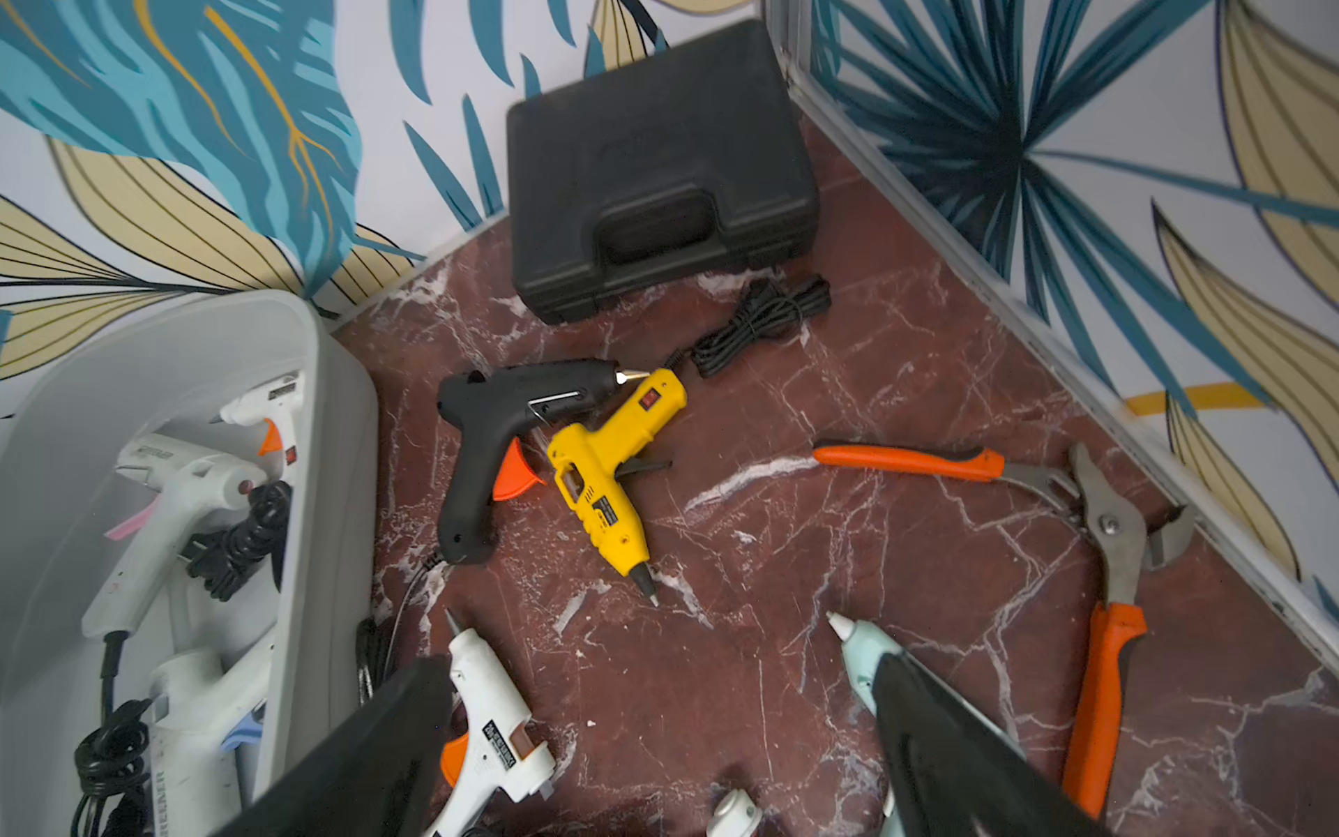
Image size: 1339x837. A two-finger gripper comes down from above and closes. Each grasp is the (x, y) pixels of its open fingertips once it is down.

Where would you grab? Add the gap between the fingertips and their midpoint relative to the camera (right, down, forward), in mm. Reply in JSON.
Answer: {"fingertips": [[810, 648], [913, 657]], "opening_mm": 58, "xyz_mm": [123, 136, 285]}

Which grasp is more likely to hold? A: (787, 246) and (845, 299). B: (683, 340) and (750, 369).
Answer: B

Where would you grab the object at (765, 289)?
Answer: [[713, 312], [766, 370]]

